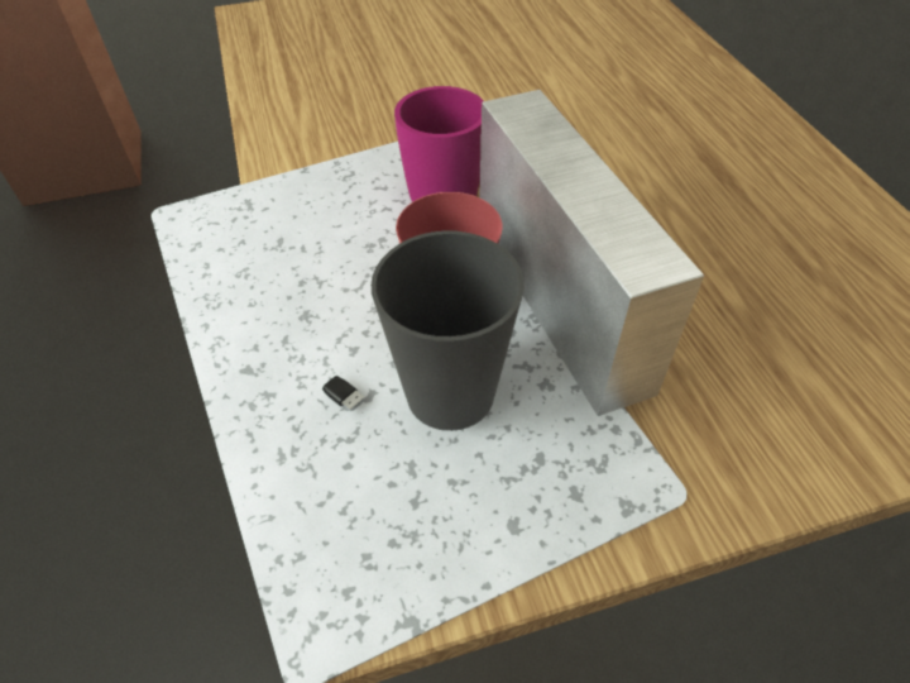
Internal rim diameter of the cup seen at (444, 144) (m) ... 0.069
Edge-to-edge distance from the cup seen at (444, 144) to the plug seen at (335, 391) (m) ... 0.196
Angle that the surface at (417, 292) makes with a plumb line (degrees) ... 7
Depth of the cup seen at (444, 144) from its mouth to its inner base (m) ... 0.081
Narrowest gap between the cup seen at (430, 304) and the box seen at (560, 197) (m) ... 0.043
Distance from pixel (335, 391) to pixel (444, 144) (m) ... 0.221
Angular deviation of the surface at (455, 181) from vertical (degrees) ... 6
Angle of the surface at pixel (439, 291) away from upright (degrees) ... 7
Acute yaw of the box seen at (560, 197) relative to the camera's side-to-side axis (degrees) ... 69
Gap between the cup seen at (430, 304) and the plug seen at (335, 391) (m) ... 0.028
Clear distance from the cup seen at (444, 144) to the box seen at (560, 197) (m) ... 0.019
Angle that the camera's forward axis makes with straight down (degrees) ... 40
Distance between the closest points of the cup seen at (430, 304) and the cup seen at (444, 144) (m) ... 0.149
